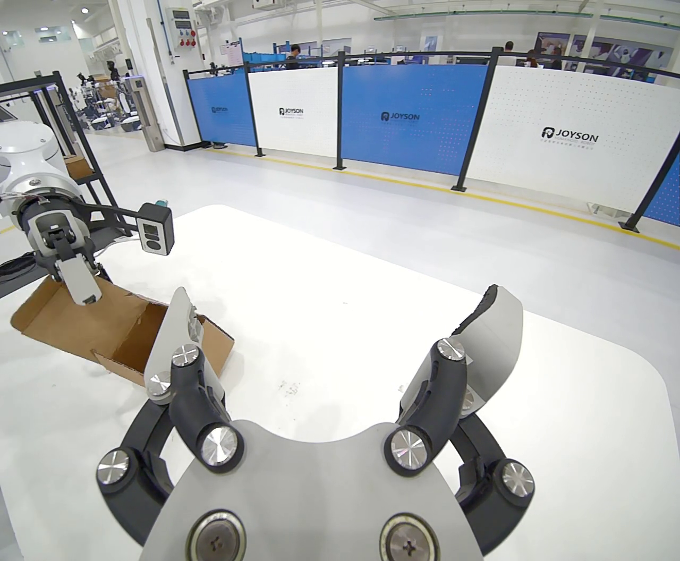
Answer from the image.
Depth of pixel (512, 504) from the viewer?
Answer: 62 mm
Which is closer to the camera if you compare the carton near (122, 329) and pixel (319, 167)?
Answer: the carton near (122, 329)
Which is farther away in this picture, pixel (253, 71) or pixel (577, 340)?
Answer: pixel (253, 71)
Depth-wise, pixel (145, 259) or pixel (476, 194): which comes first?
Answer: pixel (145, 259)
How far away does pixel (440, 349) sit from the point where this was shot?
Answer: 75 mm
